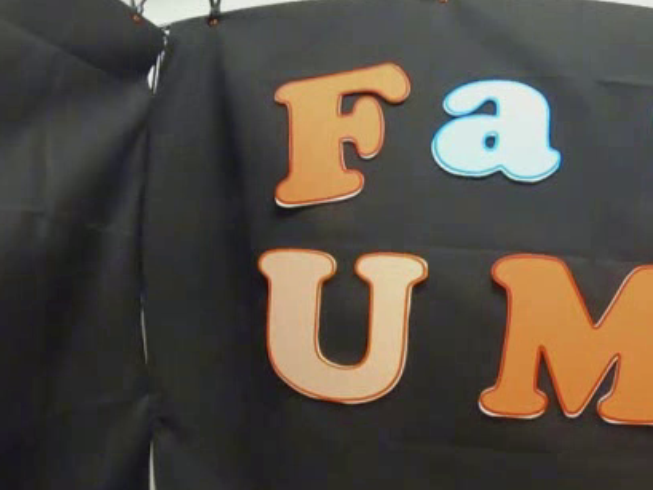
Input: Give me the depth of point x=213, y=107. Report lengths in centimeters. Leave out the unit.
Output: 109.3
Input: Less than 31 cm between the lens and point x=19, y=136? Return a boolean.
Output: false
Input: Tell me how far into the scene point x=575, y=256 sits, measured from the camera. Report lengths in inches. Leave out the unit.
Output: 31.4
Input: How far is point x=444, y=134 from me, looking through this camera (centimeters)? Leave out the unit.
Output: 91.2
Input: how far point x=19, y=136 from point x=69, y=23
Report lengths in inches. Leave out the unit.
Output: 11.6
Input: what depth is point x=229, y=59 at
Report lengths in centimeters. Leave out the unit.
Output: 109.9
